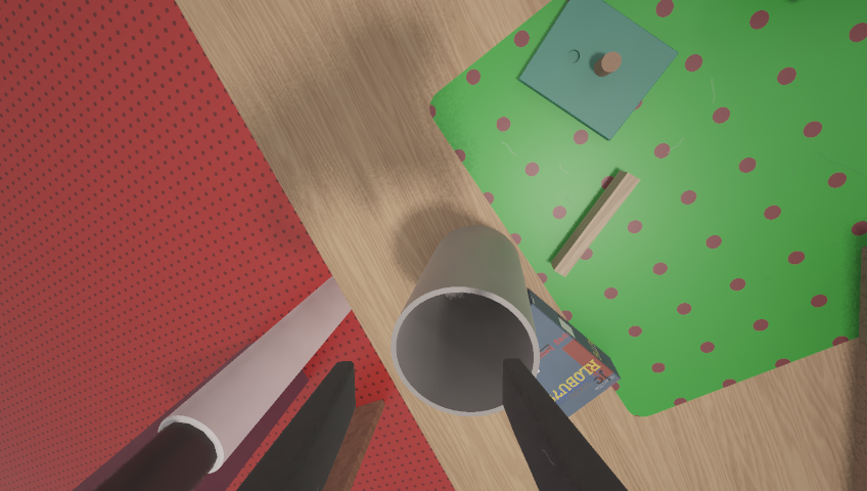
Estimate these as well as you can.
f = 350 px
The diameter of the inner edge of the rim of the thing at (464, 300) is 3.0 in.
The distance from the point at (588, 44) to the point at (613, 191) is 4.2 in.
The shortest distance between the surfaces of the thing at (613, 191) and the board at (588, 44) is 1.0 in.
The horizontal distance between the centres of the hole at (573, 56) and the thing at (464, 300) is 7.2 in.
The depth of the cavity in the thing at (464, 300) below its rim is 5.1 in.
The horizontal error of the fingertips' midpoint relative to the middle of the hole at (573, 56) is 6.2 in.
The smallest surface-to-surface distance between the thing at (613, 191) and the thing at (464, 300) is 1.0 in.
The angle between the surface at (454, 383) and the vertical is 0 deg.
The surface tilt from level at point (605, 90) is 0 deg.
